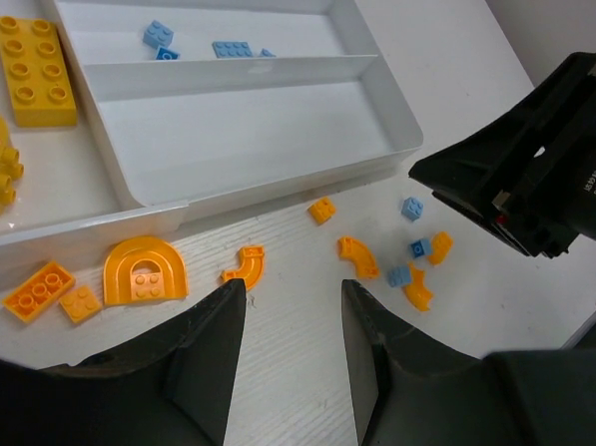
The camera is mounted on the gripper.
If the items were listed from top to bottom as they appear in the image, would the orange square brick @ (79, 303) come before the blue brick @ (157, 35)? no
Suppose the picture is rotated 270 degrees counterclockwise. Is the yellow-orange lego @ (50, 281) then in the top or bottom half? top
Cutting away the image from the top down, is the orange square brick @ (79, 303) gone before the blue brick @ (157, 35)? no
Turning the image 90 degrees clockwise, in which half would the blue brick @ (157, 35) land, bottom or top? top
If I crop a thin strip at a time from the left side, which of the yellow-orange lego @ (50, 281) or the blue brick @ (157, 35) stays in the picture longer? the blue brick
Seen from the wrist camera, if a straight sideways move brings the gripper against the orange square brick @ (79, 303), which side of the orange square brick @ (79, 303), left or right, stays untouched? left
